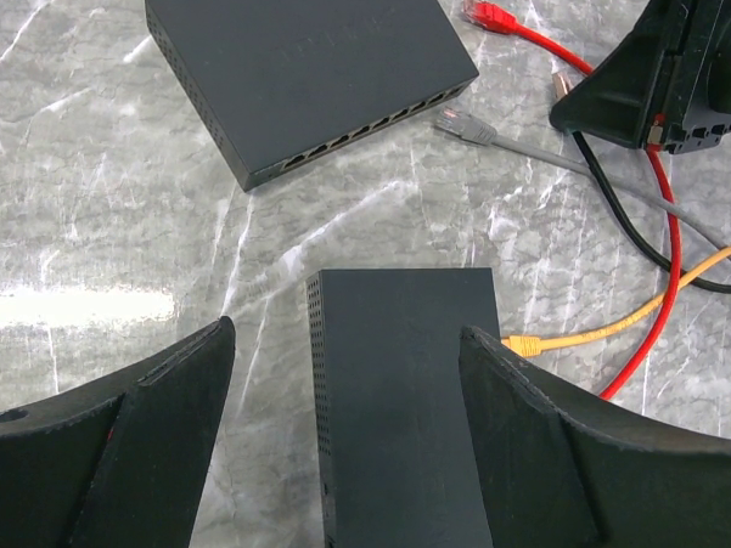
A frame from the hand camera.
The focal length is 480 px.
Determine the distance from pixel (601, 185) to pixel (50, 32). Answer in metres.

roughly 0.342 metres

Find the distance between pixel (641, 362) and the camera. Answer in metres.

roughly 0.324 metres

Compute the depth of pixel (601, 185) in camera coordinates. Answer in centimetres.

roughly 33.7 centimetres

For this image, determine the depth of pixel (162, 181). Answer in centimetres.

roughly 23.3 centimetres

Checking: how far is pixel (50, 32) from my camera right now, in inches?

roughly 9.0 inches

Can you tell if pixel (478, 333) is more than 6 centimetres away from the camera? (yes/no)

yes

